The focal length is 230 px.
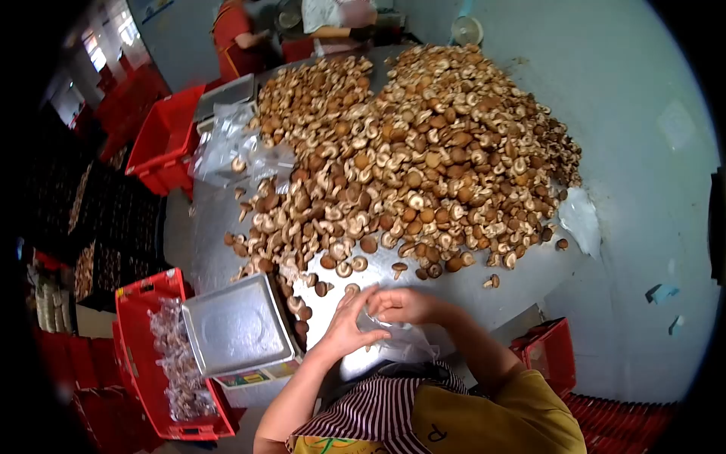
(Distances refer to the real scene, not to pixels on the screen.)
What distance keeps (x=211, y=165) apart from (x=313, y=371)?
2.948ft

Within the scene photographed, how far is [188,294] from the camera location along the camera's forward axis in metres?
0.61

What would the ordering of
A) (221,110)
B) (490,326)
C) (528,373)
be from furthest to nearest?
(221,110)
(490,326)
(528,373)

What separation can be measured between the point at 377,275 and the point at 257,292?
352 millimetres

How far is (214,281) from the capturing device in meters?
0.65

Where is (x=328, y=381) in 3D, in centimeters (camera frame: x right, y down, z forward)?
(-12.6, 44.6, 55.5)

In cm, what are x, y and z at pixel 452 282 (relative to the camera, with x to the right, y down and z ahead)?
(25.6, 17.6, 69.4)

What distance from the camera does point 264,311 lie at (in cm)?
53.9

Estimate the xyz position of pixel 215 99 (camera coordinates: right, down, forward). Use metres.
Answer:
(-0.786, -0.642, 0.841)

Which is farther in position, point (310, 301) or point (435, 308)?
point (310, 301)

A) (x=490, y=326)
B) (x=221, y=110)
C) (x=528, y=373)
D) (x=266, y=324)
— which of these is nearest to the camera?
(x=528, y=373)

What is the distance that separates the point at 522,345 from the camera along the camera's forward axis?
3.719 feet

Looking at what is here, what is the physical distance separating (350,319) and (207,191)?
0.79 m

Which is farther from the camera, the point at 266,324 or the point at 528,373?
the point at 266,324

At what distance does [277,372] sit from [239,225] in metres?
0.50

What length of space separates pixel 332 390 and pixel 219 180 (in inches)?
33.67

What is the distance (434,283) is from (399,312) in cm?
33.9

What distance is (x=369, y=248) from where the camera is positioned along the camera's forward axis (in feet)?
2.24

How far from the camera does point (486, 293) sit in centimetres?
66.9

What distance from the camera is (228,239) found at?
0.68m

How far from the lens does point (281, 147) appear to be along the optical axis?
0.79m

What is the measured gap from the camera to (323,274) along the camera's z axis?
2.234 feet

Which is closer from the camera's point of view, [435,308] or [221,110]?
[435,308]
